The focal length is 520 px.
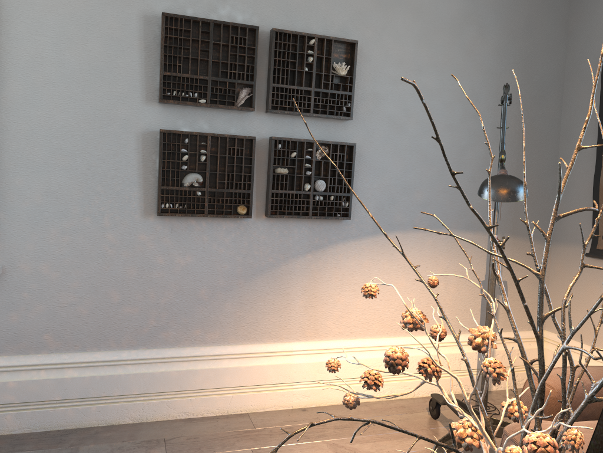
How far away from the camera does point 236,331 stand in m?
2.75

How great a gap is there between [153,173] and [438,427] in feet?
6.33

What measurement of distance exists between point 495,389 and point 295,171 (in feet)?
6.14

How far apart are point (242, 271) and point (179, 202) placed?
49 centimetres

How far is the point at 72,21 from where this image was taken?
94.5 inches

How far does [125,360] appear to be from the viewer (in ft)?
8.39

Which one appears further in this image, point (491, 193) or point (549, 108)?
point (549, 108)

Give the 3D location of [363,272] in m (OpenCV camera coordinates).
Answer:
(0.35, 0.28, 2.95)

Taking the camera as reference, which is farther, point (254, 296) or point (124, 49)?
point (254, 296)

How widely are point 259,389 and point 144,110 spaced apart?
5.05 feet

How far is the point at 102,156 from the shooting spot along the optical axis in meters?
2.48

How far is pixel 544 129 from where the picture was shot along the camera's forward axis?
3.27 metres

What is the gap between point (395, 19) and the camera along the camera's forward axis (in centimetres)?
290

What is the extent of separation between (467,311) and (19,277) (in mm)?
2460

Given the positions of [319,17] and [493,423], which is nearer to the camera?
[493,423]

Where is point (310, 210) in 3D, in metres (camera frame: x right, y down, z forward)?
(0.05, -0.06, 2.76)

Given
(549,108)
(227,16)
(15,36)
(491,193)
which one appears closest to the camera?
(491,193)

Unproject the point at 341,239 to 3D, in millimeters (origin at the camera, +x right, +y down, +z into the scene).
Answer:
(224, 89, 2896)

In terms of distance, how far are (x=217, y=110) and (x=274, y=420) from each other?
1603 millimetres

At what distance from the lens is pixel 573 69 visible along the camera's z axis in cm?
322

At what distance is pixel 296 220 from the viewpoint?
9.21 ft

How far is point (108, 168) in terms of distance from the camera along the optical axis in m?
2.49

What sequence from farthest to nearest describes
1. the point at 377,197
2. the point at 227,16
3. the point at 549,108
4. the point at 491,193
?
the point at 549,108
the point at 377,197
the point at 227,16
the point at 491,193
